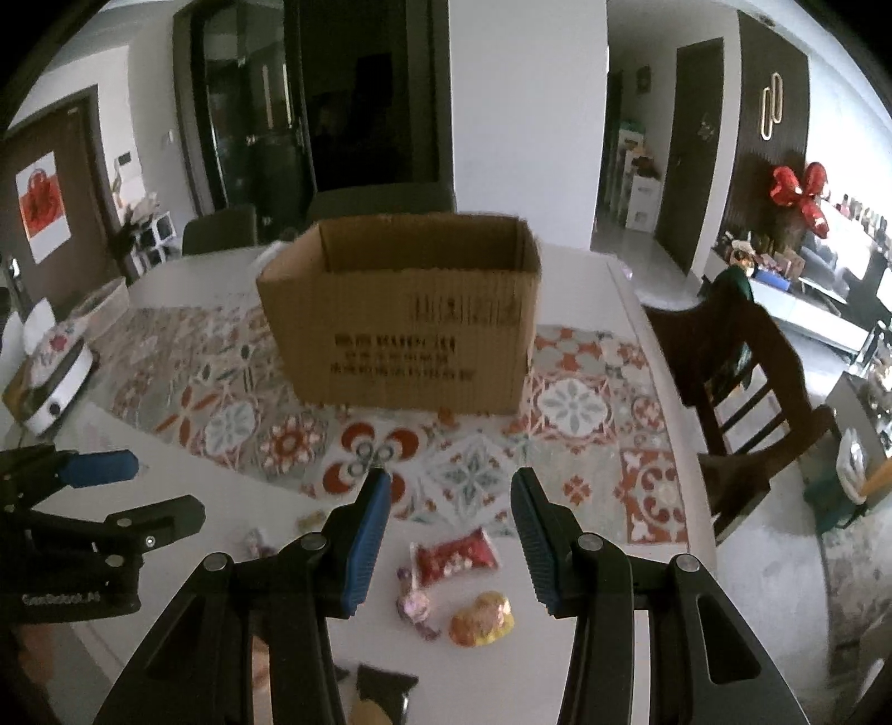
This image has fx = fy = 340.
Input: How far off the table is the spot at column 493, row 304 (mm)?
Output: 125 millimeters
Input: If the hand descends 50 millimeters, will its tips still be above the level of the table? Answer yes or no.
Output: Yes
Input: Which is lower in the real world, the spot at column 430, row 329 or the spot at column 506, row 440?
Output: The spot at column 506, row 440
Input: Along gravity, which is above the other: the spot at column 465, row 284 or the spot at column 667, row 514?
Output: The spot at column 465, row 284
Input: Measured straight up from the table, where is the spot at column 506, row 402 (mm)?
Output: 21 millimeters
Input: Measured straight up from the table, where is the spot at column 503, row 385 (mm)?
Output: 44 millimeters
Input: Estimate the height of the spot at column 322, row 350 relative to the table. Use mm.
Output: 77 millimeters
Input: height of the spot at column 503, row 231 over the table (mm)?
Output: 131 millimeters
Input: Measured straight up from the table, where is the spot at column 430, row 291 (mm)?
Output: 135 millimeters
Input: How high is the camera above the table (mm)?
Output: 253 millimeters
